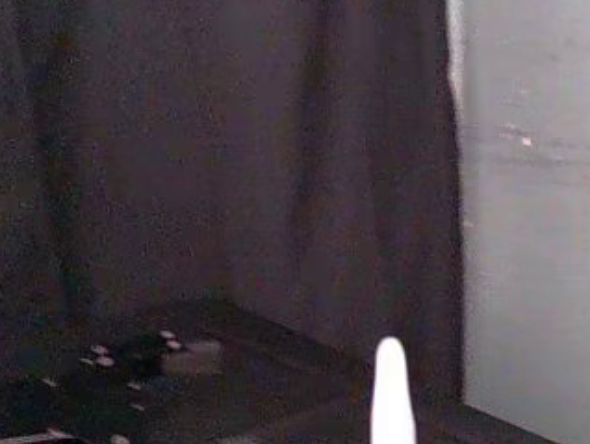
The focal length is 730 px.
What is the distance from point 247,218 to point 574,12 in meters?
0.45

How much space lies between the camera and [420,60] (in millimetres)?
899

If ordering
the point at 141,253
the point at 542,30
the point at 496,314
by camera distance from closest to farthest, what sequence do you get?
the point at 542,30
the point at 141,253
the point at 496,314

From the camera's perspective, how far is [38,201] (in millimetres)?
812

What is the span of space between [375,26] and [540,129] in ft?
0.77

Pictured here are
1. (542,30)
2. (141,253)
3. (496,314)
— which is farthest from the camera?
(496,314)

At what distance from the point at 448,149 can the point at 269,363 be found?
0.37 meters

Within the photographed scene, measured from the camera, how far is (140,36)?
820 mm

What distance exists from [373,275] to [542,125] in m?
0.29

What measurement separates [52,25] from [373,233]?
454mm

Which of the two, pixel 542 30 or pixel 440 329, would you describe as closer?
pixel 542 30

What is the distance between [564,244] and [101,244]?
545 mm

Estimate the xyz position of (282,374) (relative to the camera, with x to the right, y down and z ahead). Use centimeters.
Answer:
(-1.1, 14.6, 70.1)

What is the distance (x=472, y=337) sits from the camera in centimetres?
98.9

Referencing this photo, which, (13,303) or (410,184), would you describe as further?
(410,184)

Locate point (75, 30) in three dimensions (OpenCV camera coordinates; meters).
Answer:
(-0.231, -0.202, 0.788)

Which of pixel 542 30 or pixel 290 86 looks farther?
pixel 290 86

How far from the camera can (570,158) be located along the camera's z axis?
32.39 inches

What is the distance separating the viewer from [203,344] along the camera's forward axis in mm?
445

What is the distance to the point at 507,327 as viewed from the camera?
0.94 meters

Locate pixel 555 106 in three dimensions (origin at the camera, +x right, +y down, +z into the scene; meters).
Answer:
(0.302, -0.133, 0.827)

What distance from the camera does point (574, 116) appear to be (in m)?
0.81

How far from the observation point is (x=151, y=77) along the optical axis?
0.84 m
